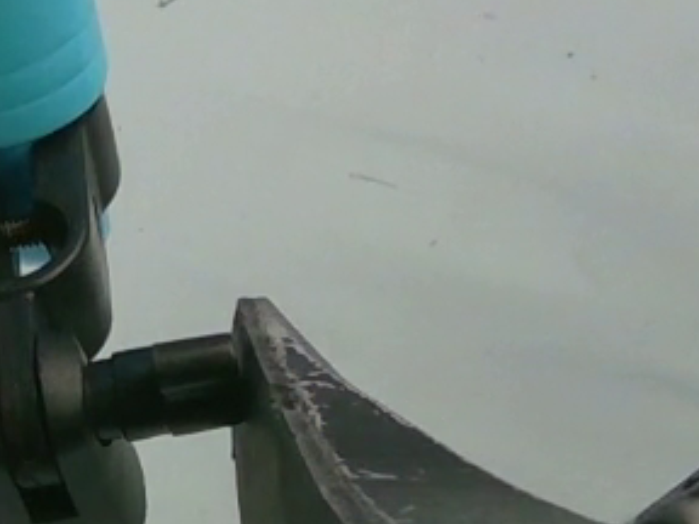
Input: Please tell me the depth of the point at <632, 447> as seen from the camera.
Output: 0.465 m
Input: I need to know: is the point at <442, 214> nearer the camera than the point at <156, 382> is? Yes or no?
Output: No
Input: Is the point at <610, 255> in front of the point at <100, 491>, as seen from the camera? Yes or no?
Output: No
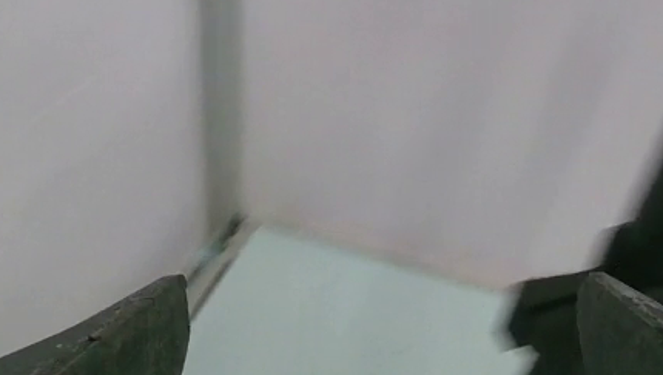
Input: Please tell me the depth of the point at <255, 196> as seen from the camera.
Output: 0.749 m
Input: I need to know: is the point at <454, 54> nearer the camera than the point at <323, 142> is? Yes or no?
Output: Yes
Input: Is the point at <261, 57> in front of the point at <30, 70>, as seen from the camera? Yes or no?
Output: No
